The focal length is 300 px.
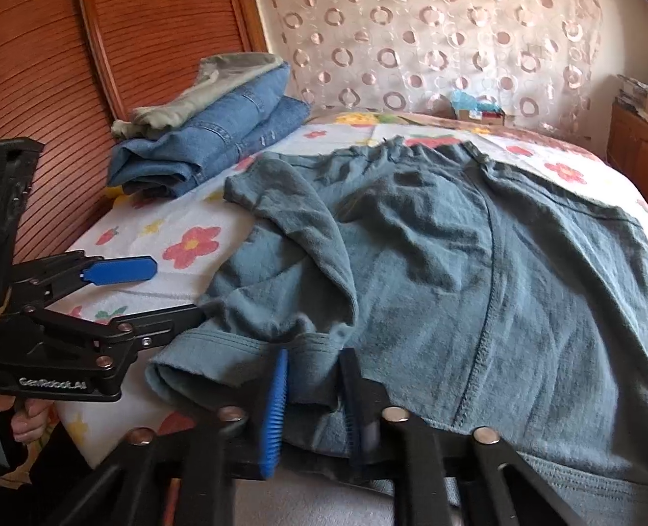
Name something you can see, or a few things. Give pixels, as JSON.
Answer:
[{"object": "wooden headboard", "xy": [20, 69]}]

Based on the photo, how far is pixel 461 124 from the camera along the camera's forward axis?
1190 millimetres

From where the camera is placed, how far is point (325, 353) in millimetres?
111

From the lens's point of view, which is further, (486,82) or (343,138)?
(486,82)

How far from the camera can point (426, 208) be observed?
0.192 metres

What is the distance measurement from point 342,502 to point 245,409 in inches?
2.37

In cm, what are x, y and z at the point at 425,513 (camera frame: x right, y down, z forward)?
(2.0, 4.7, 4.1)

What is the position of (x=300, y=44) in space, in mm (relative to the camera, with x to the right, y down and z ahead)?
(-157, -1590, 1801)

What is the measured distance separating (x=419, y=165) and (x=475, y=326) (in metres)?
0.180

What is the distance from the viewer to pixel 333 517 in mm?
85

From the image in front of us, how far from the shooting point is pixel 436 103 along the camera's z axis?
1728 mm

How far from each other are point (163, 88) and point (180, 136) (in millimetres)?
759

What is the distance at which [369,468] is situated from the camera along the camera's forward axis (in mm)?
63

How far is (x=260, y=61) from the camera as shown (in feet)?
1.224

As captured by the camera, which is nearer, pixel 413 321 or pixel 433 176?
pixel 413 321

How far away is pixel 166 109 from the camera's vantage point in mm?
278

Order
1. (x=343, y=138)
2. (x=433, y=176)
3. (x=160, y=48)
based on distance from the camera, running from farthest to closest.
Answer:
(x=160, y=48), (x=343, y=138), (x=433, y=176)

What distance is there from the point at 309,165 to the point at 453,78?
74.21 inches
